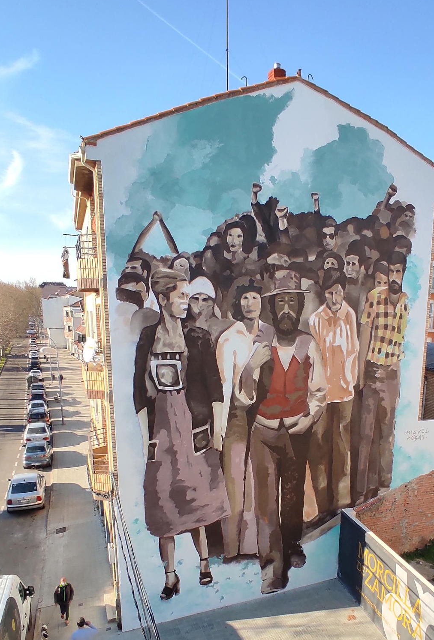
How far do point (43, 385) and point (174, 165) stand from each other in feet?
97.8

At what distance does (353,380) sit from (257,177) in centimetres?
545

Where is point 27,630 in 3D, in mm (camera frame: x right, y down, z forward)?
(-4017, 6631, 9411)

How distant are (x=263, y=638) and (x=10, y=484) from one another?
416 inches

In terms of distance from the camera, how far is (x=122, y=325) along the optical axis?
861 centimetres

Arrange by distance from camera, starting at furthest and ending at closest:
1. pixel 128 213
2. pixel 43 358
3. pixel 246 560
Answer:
1. pixel 43 358
2. pixel 246 560
3. pixel 128 213

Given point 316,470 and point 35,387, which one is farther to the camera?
point 35,387

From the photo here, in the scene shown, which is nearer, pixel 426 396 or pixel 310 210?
pixel 310 210

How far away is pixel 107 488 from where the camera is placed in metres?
9.52

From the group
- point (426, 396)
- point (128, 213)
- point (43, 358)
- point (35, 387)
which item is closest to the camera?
point (128, 213)

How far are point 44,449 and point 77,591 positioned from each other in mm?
9497

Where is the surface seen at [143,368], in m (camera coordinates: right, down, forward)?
(-1.50, 0.98, 8.80)

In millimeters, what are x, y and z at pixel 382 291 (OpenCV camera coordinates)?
(4199, -717, 10517)

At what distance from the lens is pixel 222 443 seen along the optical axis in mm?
9458

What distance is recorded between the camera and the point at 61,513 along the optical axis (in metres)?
15.2

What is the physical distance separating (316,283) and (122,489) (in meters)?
6.18

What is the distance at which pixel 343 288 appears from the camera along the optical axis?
10.1 meters

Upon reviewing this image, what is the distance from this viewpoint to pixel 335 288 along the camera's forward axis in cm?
1002

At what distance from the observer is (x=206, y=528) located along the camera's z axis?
31.1 ft

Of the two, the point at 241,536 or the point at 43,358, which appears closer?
the point at 241,536

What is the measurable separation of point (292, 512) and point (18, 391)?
102ft

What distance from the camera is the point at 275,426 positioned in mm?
9890

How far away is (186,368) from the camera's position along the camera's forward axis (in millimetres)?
9017
